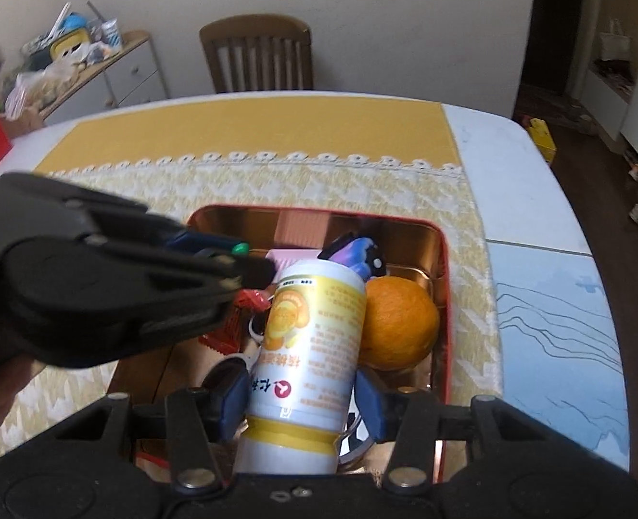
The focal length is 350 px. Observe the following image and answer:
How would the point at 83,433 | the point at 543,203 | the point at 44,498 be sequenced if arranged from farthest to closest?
the point at 543,203 → the point at 83,433 → the point at 44,498

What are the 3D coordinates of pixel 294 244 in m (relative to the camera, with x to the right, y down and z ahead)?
(-0.019, -0.012, 0.282)

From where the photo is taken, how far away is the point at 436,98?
1133mm

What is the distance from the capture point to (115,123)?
1.769ft

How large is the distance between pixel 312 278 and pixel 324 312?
0.015 m

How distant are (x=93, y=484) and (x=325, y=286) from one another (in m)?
0.108

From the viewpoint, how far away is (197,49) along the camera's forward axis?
3.528ft

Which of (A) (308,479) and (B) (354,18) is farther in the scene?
(B) (354,18)

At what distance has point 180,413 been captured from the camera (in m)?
0.077

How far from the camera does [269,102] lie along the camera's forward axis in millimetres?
501

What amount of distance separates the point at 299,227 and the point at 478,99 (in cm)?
116.1

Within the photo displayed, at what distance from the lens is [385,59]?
1.056 metres

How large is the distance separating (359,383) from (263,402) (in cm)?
3.6

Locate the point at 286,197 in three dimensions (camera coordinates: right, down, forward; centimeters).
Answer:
(-3.3, -6.2, 35.8)

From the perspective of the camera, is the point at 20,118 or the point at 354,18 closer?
the point at 20,118

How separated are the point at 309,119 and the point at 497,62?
3.097 ft

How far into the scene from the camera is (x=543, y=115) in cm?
195.0

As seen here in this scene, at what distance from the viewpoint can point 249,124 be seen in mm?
462

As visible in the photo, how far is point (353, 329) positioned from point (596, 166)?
2.339 meters

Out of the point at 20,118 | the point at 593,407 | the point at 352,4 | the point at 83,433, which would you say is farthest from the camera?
the point at 352,4

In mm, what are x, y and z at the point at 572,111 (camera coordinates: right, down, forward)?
(1880, -1137, 2001)

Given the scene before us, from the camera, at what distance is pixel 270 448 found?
11.0 cm

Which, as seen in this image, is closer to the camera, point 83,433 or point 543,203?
point 83,433
